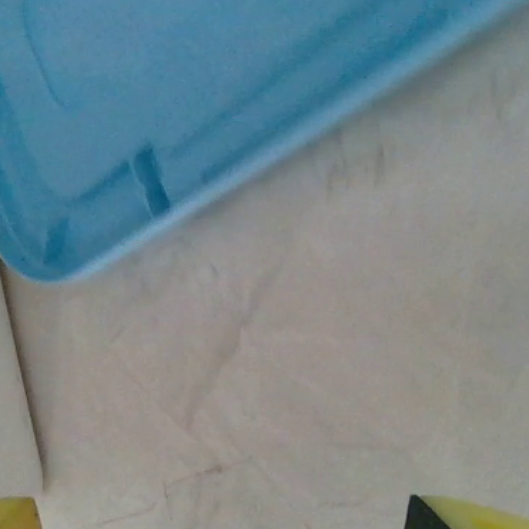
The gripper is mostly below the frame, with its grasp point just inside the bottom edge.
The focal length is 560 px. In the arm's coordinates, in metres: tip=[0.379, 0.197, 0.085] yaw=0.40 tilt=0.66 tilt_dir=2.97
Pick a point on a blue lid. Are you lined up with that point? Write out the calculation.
Blue lid: at (109, 99)
Going straight down, the gripper lands at: (362, 419)
Gap right in the picture ≈ -0.080 m
Gap up in the picture ≈ 0.093 m
Picture right, in the arm's axes = (cos(yaw), sin(yaw)) = (cos(0.40), sin(0.40)) = (0.921, 0.389)
Picture up, in the arm's axes = (-sin(yaw), cos(yaw)) = (-0.389, 0.921)
Move = gap right · picture right + gap up · picture up = -0.080 · (0.921, 0.389) + 0.093 · (-0.389, 0.921) = (-0.110, 0.055) m
Target = tip + move = (0.379, 0.197) + (-0.110, 0.055) = (0.269, 0.252) m
Distance to move = √((-0.110)² + 0.055²) = 0.123 m
Lined up (within 0.02 m)? 0.123 ≥ 0.02, so no
